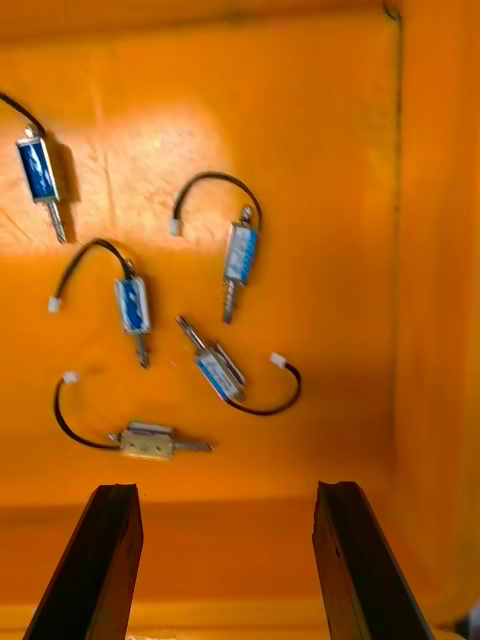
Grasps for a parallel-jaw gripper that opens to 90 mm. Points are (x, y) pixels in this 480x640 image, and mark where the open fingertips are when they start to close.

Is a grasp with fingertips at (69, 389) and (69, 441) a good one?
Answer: No

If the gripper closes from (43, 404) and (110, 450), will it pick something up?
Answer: No

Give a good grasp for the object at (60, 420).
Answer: [[55, 432], [90, 413]]

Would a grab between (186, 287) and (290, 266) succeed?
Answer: Yes

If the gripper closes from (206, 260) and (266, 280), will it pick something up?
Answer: Yes

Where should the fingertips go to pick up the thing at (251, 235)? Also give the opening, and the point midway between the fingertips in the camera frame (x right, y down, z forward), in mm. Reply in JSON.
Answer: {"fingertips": [[204, 268], [268, 281]], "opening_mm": 35, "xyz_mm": [3, -19, 212]}

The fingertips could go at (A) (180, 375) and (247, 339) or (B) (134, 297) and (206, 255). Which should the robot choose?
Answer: A

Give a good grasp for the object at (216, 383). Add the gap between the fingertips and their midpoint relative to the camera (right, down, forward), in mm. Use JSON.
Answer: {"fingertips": [[183, 368], [235, 334]], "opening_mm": 36, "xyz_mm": [-12, 23, 222]}

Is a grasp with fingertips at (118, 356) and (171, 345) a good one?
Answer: Yes

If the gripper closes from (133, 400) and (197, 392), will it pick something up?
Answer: No

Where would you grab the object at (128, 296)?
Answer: [[108, 313], [173, 299]]

